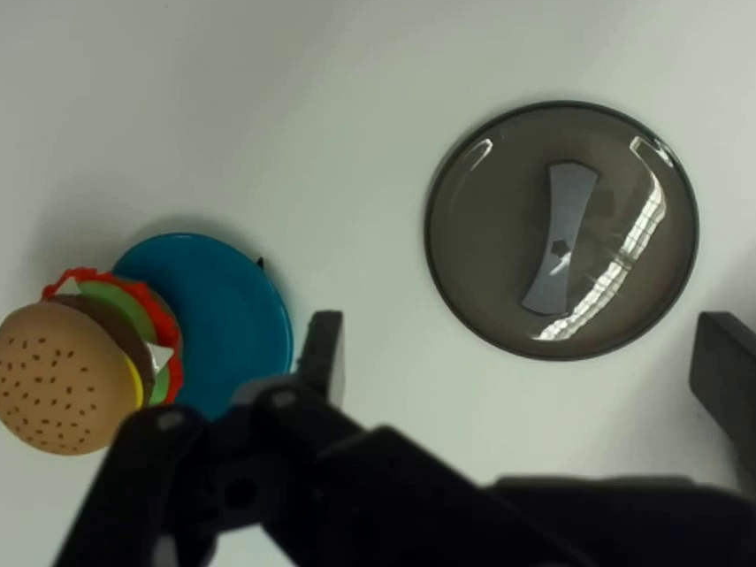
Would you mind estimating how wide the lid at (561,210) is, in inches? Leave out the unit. 4.5
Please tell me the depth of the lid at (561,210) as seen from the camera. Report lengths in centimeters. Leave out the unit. 27.5
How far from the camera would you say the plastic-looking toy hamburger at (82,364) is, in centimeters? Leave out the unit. 25.9
